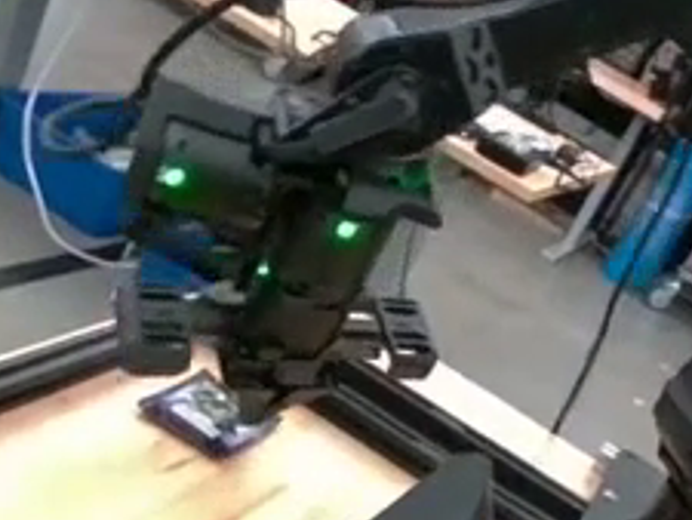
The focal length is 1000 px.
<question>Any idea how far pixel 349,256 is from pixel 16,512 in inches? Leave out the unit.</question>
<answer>8</answer>
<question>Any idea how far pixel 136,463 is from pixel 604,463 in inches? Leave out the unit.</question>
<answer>15</answer>
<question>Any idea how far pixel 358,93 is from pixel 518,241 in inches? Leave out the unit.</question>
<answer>151</answer>
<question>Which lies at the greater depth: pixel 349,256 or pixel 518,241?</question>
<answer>pixel 518,241</answer>
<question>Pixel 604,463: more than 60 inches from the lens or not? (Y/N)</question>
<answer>N</answer>
